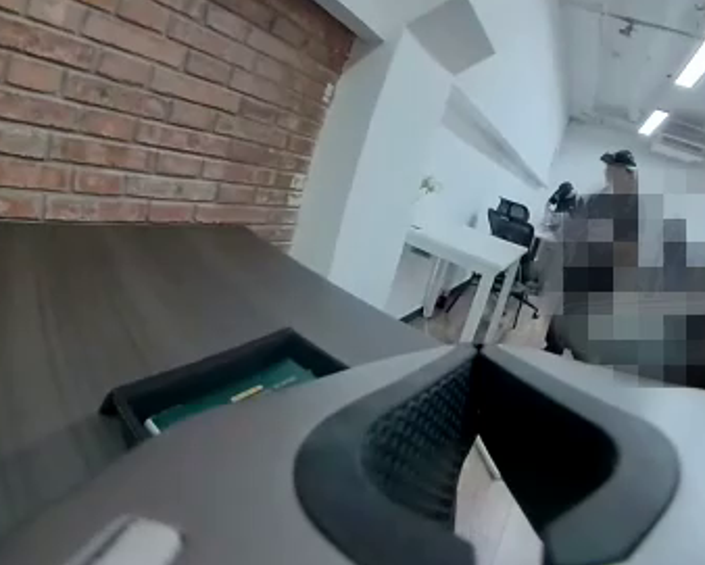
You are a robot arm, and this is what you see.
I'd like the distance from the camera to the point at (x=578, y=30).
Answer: Looks like 185.1 cm.
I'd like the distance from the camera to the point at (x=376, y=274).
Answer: Looks like 120.7 cm.
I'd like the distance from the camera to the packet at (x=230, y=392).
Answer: Looks like 33.4 cm.
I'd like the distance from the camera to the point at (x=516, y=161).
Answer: Looks like 250.0 cm.
